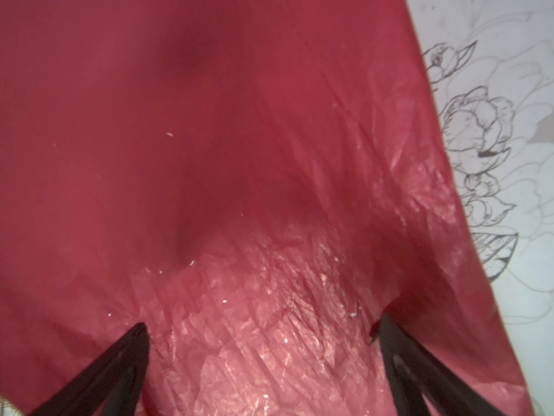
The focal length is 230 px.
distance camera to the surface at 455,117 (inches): 4.0
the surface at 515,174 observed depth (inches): 4.1
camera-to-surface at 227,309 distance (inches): 5.0
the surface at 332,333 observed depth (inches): 4.9
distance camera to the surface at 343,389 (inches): 5.0
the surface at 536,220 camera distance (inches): 4.2
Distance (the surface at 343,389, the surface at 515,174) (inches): 4.9
